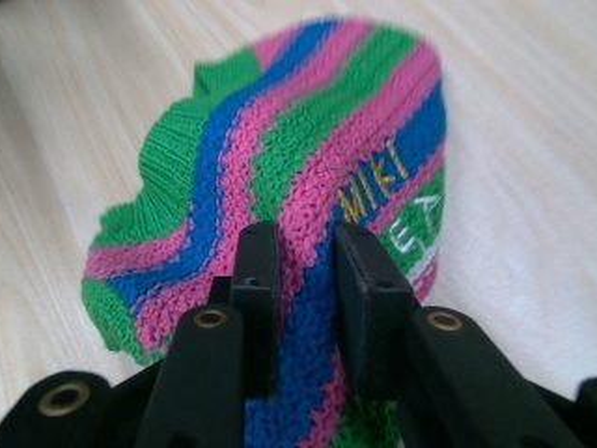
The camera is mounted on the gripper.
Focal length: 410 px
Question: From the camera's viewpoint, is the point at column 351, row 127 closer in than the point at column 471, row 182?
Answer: yes

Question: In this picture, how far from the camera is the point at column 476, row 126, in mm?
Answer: approx. 160 mm

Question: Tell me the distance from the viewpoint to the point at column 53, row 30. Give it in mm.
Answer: approx. 209 mm

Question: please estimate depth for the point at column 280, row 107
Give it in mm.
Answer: approx. 126 mm

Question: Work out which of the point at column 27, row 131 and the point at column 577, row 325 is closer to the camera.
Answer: the point at column 577, row 325

